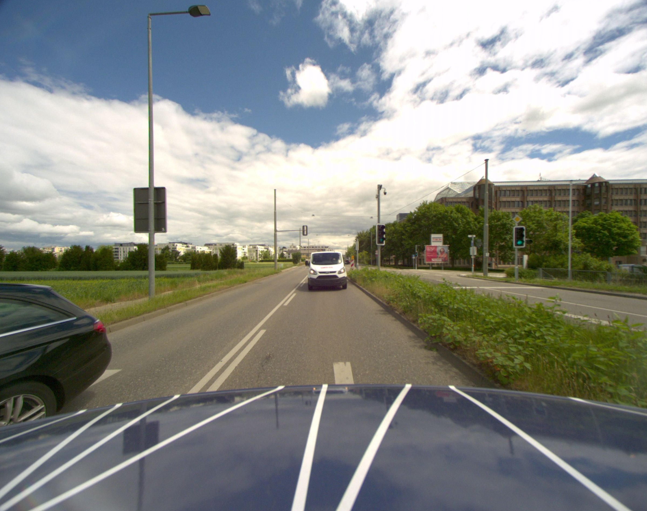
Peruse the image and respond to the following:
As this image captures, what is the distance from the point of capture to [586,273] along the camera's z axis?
2213 centimetres

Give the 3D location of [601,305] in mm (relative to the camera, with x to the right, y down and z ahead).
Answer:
(9281, 1684, 8126)

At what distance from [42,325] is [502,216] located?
1947 inches

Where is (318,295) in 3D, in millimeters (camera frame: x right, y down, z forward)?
(-237, 1842, 11198)

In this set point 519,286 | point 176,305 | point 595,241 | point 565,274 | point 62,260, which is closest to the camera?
point 176,305

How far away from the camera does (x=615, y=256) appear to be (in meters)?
45.3

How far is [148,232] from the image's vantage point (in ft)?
27.9

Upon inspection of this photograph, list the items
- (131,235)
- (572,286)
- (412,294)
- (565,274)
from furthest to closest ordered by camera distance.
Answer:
(565,274) → (572,286) → (131,235) → (412,294)

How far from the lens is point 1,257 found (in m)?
47.6

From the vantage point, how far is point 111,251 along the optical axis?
46.9 metres

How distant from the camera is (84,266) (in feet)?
151

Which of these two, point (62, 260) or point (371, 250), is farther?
point (371, 250)

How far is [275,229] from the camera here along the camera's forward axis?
107 feet

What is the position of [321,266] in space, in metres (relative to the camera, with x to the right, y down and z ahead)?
(-0.10, 0.55, 12.25)

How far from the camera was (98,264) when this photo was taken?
151 feet

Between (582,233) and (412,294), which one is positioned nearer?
(412,294)

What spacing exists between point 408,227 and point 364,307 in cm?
4893

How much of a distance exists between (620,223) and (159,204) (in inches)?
2416

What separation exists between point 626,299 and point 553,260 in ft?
53.7

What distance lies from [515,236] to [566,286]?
436cm

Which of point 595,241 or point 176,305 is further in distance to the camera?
point 595,241

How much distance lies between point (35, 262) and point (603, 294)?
74720 millimetres

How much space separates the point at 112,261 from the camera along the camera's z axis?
46.8 m
